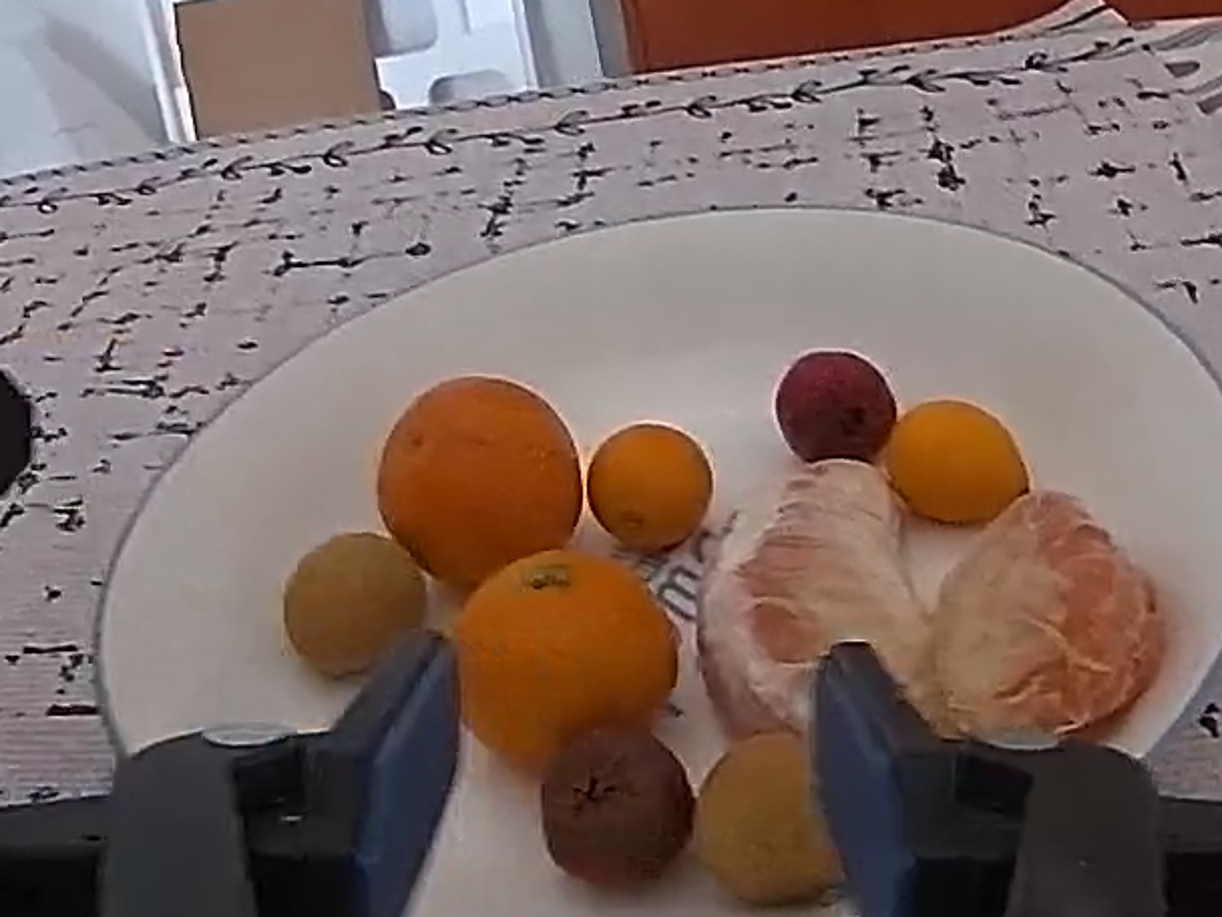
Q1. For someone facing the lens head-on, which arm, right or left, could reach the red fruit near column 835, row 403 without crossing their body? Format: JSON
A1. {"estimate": "left"}

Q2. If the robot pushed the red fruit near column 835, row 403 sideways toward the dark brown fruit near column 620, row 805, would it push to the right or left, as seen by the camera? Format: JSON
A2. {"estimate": "left"}

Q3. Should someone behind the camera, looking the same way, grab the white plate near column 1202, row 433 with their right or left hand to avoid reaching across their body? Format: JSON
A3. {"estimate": "right"}

